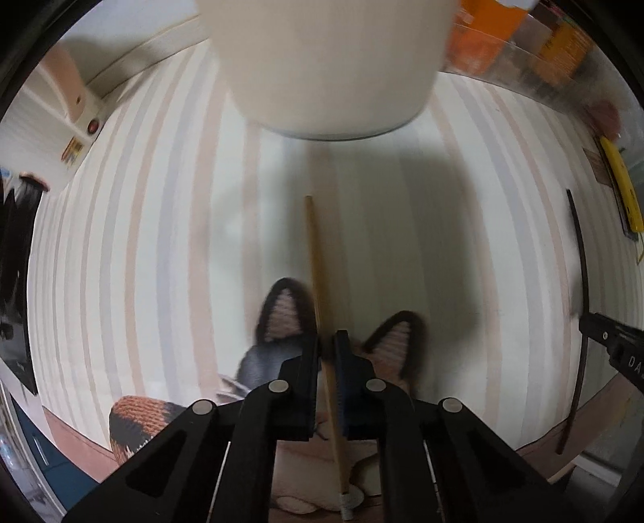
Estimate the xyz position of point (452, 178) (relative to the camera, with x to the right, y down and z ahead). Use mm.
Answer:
(72, -51, 120)

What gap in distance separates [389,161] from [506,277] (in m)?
0.09

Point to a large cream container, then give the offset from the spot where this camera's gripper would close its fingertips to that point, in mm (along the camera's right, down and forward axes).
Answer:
[322,60], offset (-1, -117, -58)

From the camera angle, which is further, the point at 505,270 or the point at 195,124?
the point at 195,124

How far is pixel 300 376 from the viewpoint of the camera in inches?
3.17

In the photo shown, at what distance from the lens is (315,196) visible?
0.12 m

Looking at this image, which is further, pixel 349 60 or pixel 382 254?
pixel 382 254

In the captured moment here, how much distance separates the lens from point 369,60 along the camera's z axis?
0.236 ft

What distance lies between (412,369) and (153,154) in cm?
22.0

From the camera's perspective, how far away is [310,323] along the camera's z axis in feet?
0.38

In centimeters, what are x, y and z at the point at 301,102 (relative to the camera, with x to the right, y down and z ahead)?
(-1.2, -8.0, 9.9)

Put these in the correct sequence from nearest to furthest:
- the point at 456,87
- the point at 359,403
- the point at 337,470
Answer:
the point at 359,403
the point at 337,470
the point at 456,87

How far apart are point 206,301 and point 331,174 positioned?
3.72 inches

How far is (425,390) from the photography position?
0.11 metres

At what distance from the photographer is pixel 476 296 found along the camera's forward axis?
0.11m

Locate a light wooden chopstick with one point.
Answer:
(317, 274)

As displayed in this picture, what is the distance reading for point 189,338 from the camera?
0.376 ft

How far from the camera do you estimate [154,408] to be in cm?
10.4

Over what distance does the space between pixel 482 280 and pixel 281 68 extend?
143 mm
